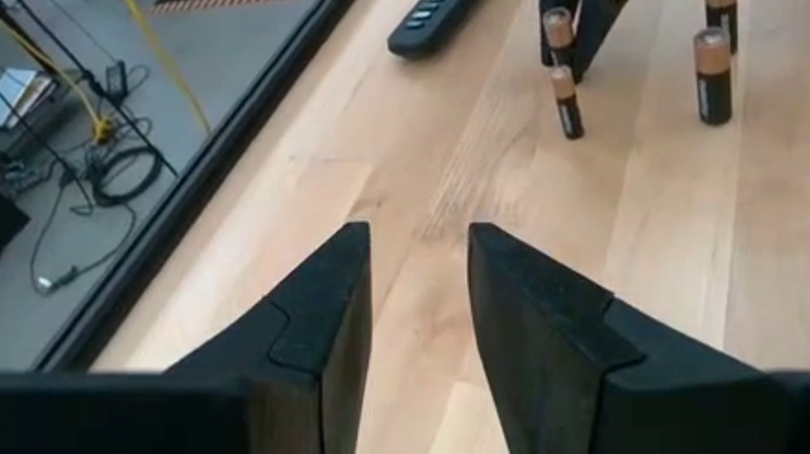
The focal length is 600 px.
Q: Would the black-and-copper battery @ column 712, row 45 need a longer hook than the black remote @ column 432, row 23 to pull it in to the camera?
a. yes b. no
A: b. no
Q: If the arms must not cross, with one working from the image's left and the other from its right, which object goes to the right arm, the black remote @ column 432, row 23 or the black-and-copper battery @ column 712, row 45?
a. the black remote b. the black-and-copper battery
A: b. the black-and-copper battery
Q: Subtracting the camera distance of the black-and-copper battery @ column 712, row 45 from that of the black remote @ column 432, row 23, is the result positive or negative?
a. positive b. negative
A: a. positive
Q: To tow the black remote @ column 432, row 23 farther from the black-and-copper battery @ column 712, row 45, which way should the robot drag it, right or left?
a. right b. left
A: b. left
